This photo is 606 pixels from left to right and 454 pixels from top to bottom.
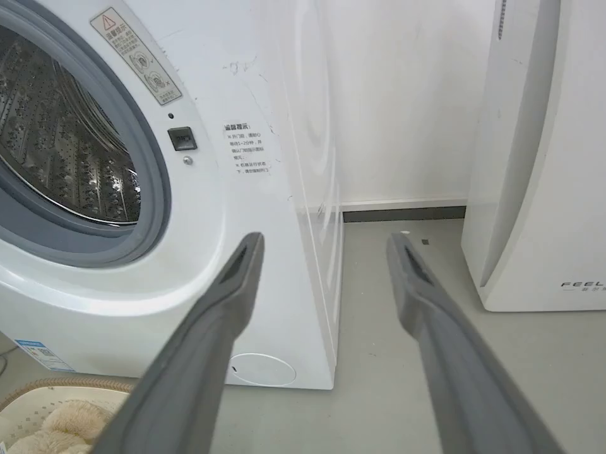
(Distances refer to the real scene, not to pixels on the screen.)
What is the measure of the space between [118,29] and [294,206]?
20.5 cm

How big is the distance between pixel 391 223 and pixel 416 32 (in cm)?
49.1

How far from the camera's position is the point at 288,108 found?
0.975 feet

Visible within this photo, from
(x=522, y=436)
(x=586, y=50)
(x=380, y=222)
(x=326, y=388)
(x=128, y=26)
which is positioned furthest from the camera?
(x=380, y=222)

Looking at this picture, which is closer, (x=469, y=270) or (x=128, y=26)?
(x=128, y=26)

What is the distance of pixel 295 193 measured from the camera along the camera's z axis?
1.037ft

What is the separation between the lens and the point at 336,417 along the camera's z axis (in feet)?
1.72

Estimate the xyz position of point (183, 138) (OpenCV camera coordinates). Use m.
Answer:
(-0.113, -0.085, 0.300)

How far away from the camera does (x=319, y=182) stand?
48.3 centimetres

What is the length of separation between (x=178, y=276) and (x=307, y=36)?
1.225ft

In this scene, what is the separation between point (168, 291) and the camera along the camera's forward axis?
0.45 m

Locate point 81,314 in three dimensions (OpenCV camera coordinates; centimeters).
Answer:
(-34.1, 13.6, 49.0)

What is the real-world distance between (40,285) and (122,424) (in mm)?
577

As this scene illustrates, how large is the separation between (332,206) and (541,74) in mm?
392

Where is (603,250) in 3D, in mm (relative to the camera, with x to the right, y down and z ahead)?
(480, 37, 458)

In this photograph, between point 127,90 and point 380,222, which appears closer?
point 127,90

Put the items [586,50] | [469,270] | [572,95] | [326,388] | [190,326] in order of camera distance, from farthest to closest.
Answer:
[469,270]
[326,388]
[572,95]
[586,50]
[190,326]

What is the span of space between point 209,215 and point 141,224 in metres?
0.09

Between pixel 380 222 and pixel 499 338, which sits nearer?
pixel 499 338

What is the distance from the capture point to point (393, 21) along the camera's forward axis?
606mm

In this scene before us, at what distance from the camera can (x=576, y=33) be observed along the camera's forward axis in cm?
30.4

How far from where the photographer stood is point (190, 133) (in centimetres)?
29.5

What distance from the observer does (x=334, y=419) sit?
20.56 inches
